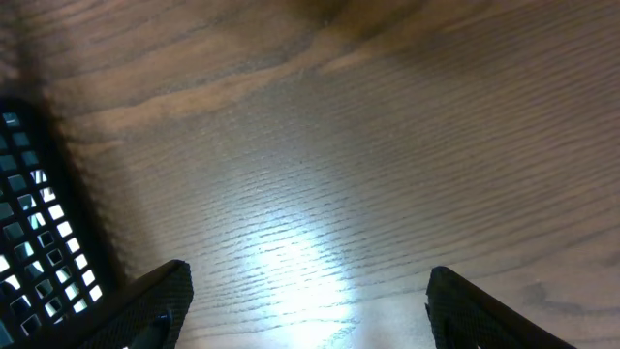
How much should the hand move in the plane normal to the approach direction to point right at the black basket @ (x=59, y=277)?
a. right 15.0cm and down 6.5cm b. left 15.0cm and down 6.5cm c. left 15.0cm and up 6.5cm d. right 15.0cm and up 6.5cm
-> b.
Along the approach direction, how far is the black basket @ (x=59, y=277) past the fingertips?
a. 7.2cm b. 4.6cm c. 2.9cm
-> a.
